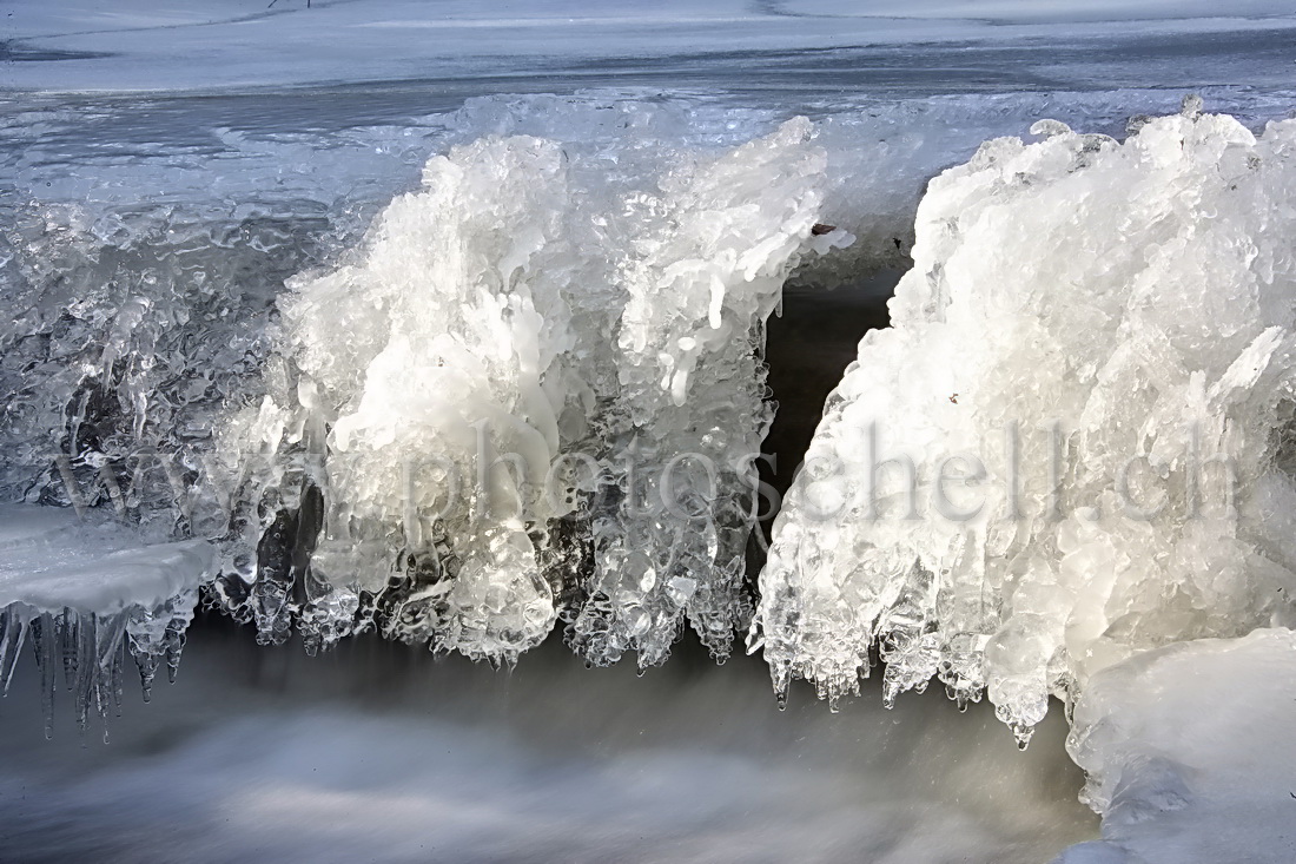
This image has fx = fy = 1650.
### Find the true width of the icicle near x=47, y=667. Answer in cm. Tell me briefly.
Probably around 1.1cm.

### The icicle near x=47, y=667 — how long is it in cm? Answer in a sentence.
I'd guess 8.0cm.

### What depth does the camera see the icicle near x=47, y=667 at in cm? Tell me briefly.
About 109.0cm.

